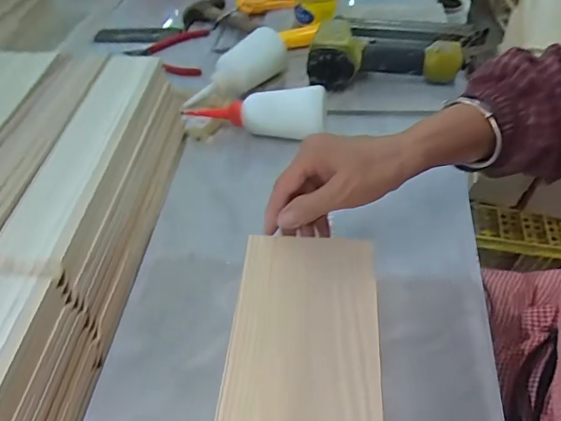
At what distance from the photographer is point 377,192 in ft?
1.046

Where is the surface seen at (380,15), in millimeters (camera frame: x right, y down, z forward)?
(154, -300, 655)

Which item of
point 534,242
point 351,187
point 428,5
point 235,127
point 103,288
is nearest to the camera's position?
point 351,187

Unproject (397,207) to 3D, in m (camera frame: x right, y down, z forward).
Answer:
(0.124, -0.003, 0.449)

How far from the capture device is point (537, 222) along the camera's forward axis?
91.5cm

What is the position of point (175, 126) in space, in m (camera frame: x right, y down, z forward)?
(-0.126, -0.100, 0.508)

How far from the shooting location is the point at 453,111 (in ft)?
1.101

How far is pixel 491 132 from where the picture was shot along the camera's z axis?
327mm

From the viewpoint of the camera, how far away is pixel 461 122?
1.075ft

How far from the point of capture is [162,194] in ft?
1.507

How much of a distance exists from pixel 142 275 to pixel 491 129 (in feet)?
1.085

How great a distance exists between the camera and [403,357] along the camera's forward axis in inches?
13.31

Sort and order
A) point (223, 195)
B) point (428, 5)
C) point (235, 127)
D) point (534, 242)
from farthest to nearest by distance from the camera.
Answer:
point (534, 242) → point (428, 5) → point (235, 127) → point (223, 195)

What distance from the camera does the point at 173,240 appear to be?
16.96 inches

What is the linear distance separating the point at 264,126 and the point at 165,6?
519 millimetres

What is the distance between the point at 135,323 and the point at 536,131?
363 mm

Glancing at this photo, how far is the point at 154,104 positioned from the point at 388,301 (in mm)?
315

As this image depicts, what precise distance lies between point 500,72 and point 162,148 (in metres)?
0.333

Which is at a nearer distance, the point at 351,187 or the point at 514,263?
the point at 351,187

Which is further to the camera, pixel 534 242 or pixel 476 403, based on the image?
pixel 534 242

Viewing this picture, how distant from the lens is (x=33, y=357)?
0.907ft

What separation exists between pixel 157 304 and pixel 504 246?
2.464 feet

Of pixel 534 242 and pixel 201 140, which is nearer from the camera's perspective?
pixel 201 140
